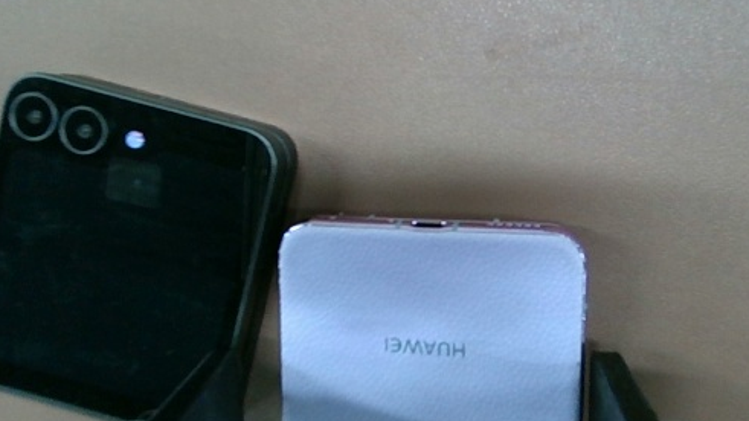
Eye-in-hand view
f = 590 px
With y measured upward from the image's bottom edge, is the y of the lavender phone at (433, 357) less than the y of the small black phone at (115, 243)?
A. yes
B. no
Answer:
A
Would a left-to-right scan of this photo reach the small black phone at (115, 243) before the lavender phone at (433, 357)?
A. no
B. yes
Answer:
B
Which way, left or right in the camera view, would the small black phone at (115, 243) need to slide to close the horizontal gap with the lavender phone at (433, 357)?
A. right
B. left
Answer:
A
